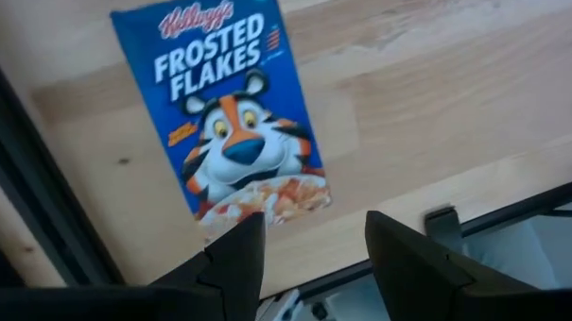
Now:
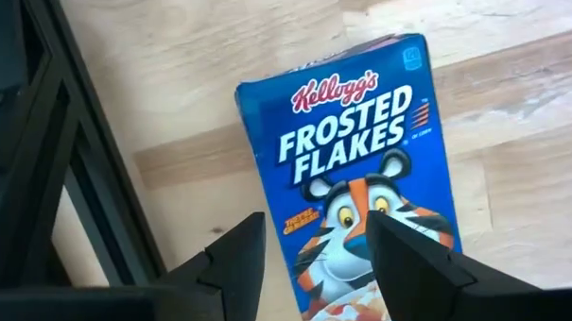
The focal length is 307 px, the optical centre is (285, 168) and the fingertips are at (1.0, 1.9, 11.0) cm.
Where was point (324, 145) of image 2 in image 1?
[194, 67]
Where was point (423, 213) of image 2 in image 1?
[285, 123]
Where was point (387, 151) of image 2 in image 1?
[248, 71]
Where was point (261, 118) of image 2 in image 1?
[135, 43]
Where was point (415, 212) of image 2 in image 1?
[279, 123]
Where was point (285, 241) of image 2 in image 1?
[170, 152]
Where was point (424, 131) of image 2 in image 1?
[277, 53]
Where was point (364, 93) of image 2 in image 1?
[222, 20]
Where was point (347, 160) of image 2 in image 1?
[215, 80]
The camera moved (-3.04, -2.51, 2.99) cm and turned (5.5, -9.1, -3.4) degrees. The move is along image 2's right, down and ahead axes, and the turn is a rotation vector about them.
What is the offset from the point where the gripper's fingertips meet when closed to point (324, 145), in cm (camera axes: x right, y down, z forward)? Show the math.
Match in image 1: (194, 67)
Lens distortion: small
Without the rotation = (194, 67) rotated by (-5.5, 9.1, 3.4) degrees = (252, 98)
Disparity in x = 252 − 324 = -72 px
Pixels from centre = 252 − 285 = -33 px
Depth = (focal length × move right − pixels from centre × move ahead) / disparity = (307 × (-3.04) − (-33) × 2.99) / (-72) = (-933.28 − (-98.67)) / (-72) = -834.61 / (-72) = 11.6 cm
Right of the camera = (x − centre x) × depth / focal length = (324 − 285) × 11.6 / 307 = 1.5 cm
Down from the camera = (y − centre y) × depth / focal length = (145 − 168) × 11.6 / 307 = -0.9 cm
From the fingertips = (right, down, depth) − fingertips = (1.5, -0.9, 11.6) − (1.0, 1.9, 11.0) = (0.5, -2.8, 0.6) cm
Between the fingers? no
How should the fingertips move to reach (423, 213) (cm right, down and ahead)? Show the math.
Match in image 1: (285, 123)
Lens distortion: small
Without the rotation = (285, 123) rotated by (-5.5, 9.1, 3.4) degrees = (336, 154)
Disparity in x = 336 − 423 = -87 px
Pixels from centre = 336 − 285 = 51 px
Depth = (focal length × move right − pixels from centre × move ahead) / disparity = (307 × (-3.04) − 51 × 2.99) / (-87) = (-933.28 − 152.49) / (-87) = -1085.77 / (-87) = 12.5 cm
Right of the camera = (x − centre x) × depth / focal length = (423 − 285) × 12.5 / 307 = 5.6 cm
Down from the camera = (y − centre y) × depth / focal length = (213 − 168) × 12.5 / 307 = 1.8 cm
From the fingertips = (right, down, depth) − fingertips = (5.6, 1.8, 12.5) − (1.0, 1.9, 11.0) = (4.6, -0.1, 1.5) cm
Between the fingers? maybe
